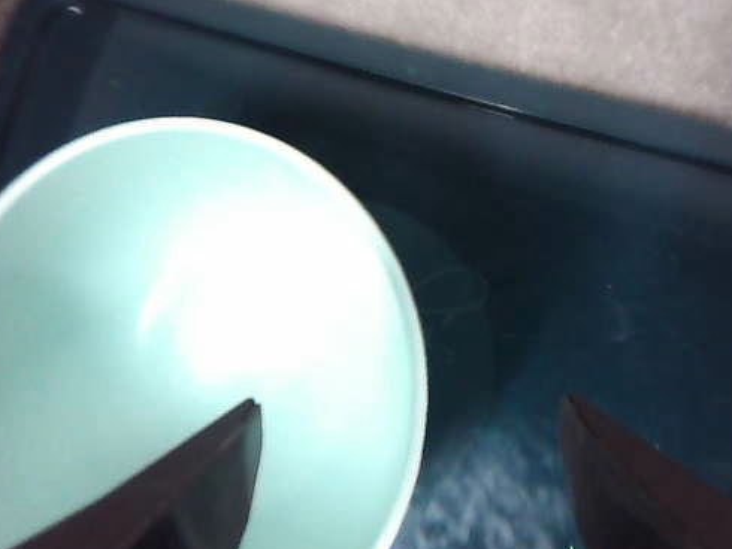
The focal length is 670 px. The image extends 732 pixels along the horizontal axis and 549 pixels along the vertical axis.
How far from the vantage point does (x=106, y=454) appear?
0.193 m

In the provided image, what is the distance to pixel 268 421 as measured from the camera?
0.199 m

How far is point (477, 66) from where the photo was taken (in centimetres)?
18.8

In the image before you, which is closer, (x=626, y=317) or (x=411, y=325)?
(x=411, y=325)

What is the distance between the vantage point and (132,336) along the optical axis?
201 mm

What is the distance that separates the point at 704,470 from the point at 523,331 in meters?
0.056

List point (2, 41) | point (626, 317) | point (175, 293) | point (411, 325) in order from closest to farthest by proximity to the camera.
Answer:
point (411, 325) → point (626, 317) → point (175, 293) → point (2, 41)

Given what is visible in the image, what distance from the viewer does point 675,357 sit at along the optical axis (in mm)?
171

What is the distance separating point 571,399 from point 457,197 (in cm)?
8.4

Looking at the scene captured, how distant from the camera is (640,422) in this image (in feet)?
0.567

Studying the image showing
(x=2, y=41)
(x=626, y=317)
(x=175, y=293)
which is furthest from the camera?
(x=2, y=41)

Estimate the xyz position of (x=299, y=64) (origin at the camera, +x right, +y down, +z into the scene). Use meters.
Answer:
(-0.020, -0.064, 0.205)

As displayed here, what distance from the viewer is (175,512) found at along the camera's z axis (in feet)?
0.294

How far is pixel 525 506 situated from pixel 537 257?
0.219 ft

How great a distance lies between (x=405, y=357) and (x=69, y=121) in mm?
151

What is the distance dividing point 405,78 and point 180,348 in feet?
0.341

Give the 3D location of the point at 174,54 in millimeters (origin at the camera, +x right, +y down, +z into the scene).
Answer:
(-61, -70, 217)

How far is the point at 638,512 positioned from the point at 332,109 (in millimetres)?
147

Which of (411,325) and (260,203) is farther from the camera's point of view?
(260,203)

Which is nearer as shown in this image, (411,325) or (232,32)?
(411,325)

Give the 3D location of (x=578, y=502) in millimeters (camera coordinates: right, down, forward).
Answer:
(35, 37, 109)

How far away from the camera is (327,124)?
20.2 cm

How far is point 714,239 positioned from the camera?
171mm
